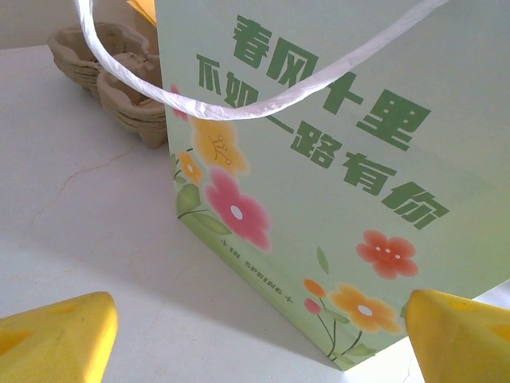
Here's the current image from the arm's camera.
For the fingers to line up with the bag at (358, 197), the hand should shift 0.05 m to the right.
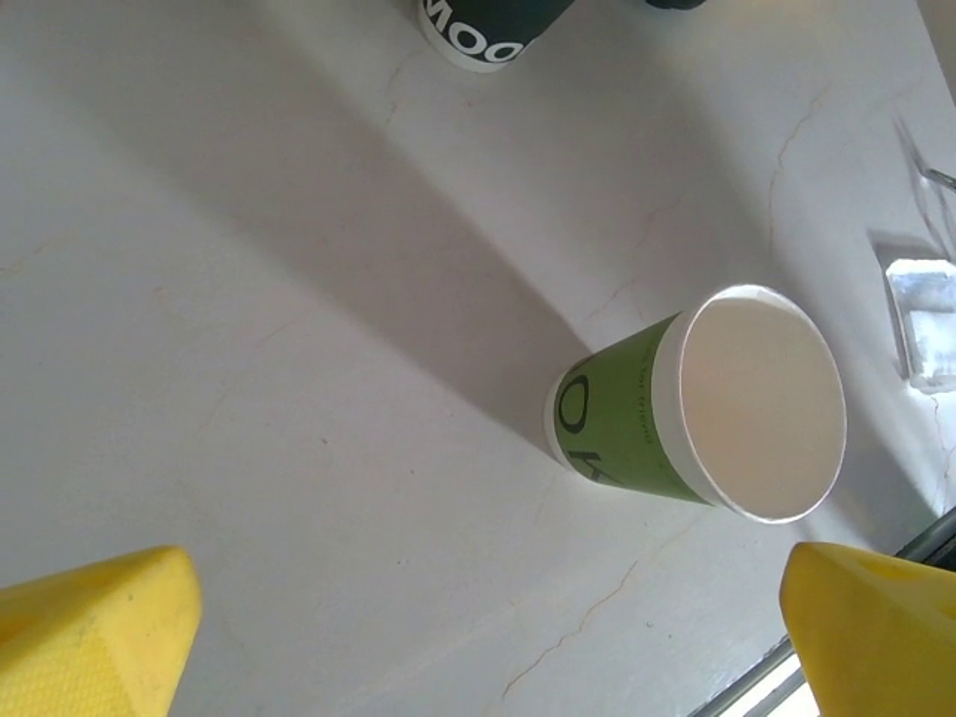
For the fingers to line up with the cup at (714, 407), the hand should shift 0.11 m to the right.
